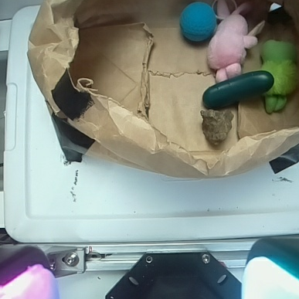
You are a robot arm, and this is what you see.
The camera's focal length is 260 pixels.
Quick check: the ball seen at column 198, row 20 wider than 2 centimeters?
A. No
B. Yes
B
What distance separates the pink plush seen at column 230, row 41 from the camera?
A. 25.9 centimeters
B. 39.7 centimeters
A
